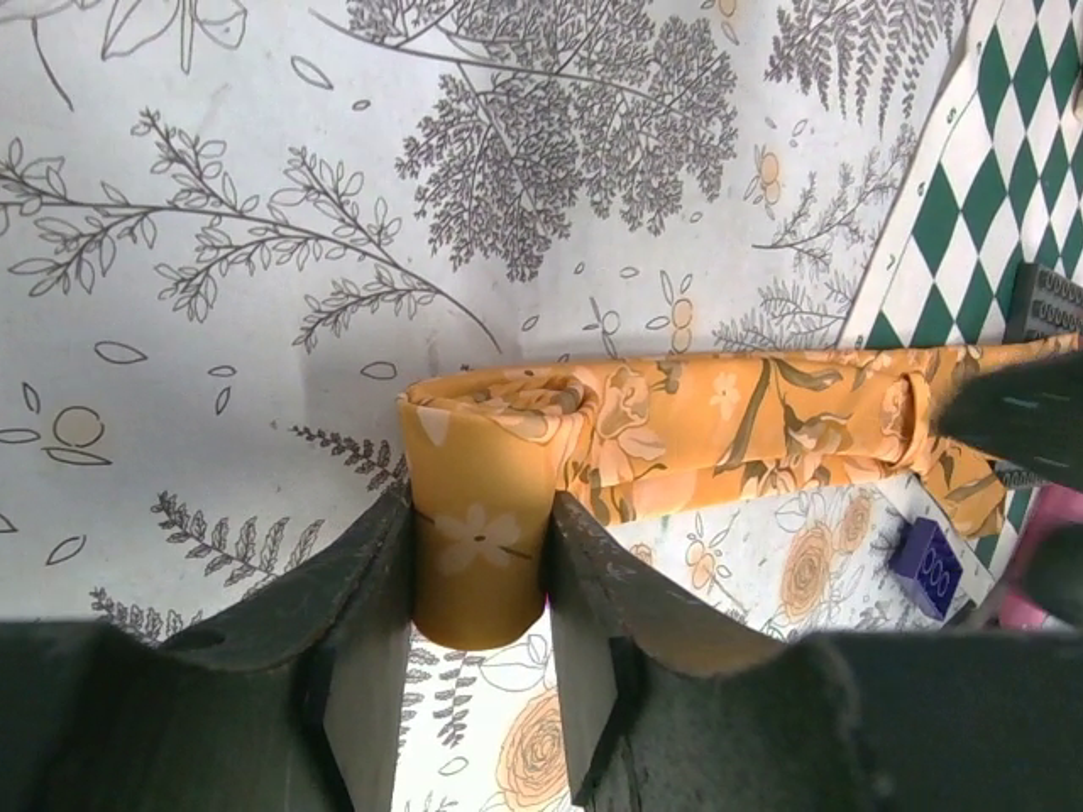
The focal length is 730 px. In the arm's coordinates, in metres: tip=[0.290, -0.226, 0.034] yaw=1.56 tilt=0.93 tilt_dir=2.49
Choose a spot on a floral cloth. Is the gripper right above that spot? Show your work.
Floral cloth: at (659, 435)
Spot straight below the gripper: (414, 480)
Error right in the picture: about 0.076 m
Error up in the picture: about 0.002 m
Picture right, in the arm's axes = (cos(yaw), sin(yaw)) = (cos(1.56), sin(1.56)) = (0.011, 1.000)
Picture up, in the arm's axes = (-sin(yaw), cos(yaw)) = (-1.000, 0.011)
Move = error right * picture right + error up * picture up = 0.076 * (0.011, 1.000) + 0.002 * (-1.000, 0.011) = (-0.001, 0.076) m
New position = tip + move = (0.290, -0.226) + (-0.001, 0.076) = (0.289, -0.150) m
Distance to move = sqrt((-0.001)^2 + 0.076^2) = 0.076 m
Lined up (within 0.02 m)? 0.076 >= 0.02, so no
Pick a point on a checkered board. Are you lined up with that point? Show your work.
Checkered board: at (1012, 193)
Spot straight below the gripper: (414, 480)
Error right in the picture: about 0.362 m
Error up in the picture: about 0.093 m
Picture right, in the arm's axes = (cos(yaw), sin(yaw)) = (cos(1.56), sin(1.56)) = (0.011, 1.000)
Picture up, in the arm's axes = (-sin(yaw), cos(yaw)) = (-1.000, 0.011)
Move = error right * picture right + error up * picture up = 0.362 * (0.011, 1.000) + 0.093 * (-1.000, 0.011) = (-0.089, 0.363) m
New position = tip + move = (0.290, -0.226) + (-0.089, 0.363) = (0.201, 0.137) m
Distance to move = sqrt((-0.089)^2 + 0.363^2) = 0.374 m
Lined up (within 0.02 m)? 0.374 >= 0.02, so no
